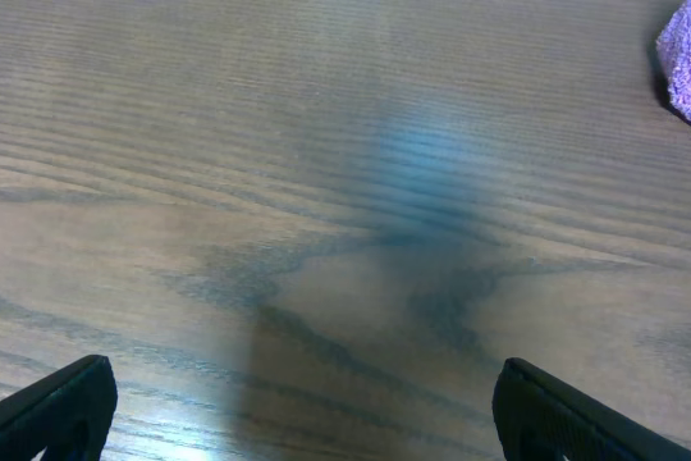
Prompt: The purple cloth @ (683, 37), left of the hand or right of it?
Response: Right!

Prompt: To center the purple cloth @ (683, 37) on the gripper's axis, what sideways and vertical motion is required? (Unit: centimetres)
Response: It's 22.1 centimetres right and 6.8 centimetres up.

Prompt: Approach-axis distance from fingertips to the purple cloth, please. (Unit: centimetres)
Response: That'd be 19.3 centimetres.

